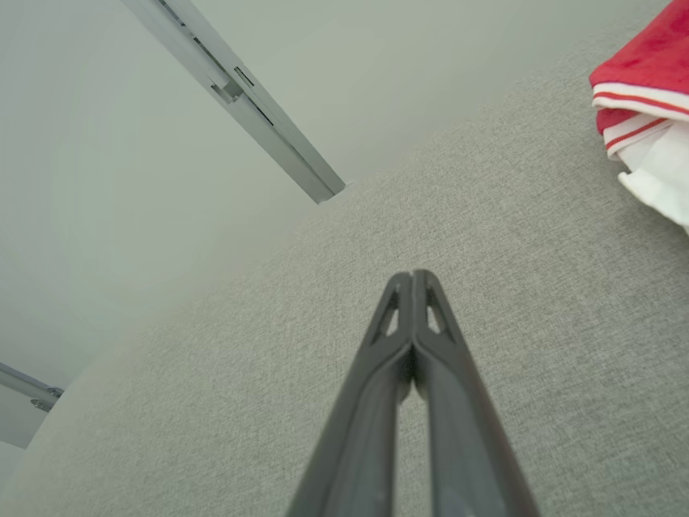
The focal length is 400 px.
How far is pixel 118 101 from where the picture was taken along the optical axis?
2.240 feet

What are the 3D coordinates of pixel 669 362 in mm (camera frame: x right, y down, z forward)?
(120, 39, 131)

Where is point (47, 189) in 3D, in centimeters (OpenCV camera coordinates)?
(-54.2, -12.8, 79.0)

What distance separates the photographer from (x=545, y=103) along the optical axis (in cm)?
28.6

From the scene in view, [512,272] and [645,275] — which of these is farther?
[512,272]

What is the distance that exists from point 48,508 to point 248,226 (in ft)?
1.784

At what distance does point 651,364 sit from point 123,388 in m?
0.470

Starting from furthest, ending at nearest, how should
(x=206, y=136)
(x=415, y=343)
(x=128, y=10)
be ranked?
(x=206, y=136)
(x=128, y=10)
(x=415, y=343)

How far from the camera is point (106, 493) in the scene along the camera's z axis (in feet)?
1.076

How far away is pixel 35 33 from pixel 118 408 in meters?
0.570

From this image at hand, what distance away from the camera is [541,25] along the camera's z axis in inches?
22.37

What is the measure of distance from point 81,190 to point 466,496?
0.904m

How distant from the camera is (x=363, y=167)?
73.8cm

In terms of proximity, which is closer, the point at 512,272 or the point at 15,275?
the point at 512,272

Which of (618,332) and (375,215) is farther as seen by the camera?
(375,215)

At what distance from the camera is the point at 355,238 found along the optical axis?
0.327 meters

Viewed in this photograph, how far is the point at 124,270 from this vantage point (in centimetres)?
91.8

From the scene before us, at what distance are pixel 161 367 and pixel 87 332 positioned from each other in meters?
0.783

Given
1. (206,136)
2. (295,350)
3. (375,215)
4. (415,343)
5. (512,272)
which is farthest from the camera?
(206,136)

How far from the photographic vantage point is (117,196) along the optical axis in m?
0.798

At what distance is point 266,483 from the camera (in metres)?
0.224

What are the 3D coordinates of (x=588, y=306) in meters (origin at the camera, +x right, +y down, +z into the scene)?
(0.107, 0.021, 0.162)

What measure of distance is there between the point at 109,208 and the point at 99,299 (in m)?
0.270
